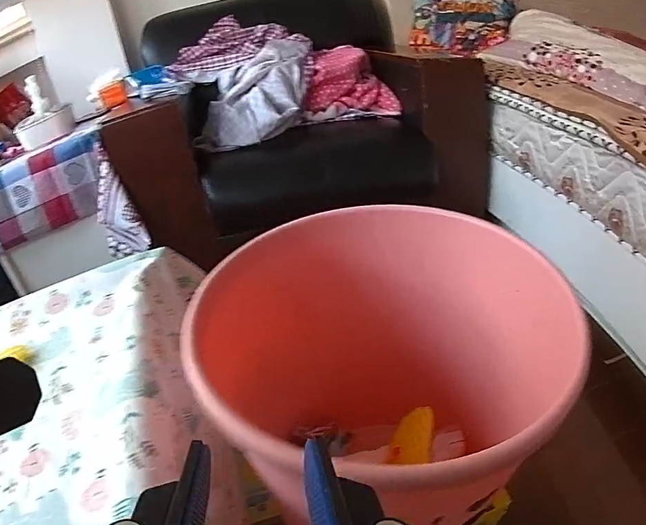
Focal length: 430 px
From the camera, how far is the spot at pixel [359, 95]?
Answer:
1113 mm.
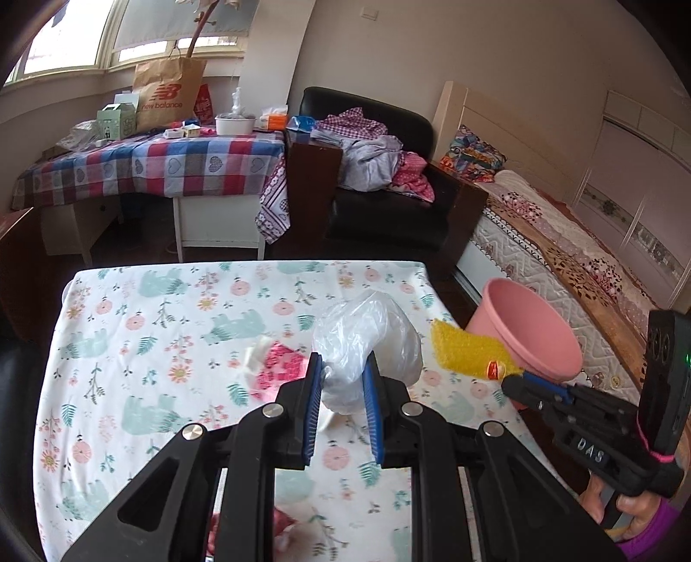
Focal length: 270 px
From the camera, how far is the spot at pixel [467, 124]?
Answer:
1346 mm.
